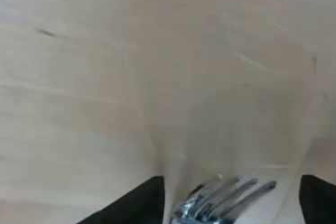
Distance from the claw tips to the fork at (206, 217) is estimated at 1.8 centimetres.
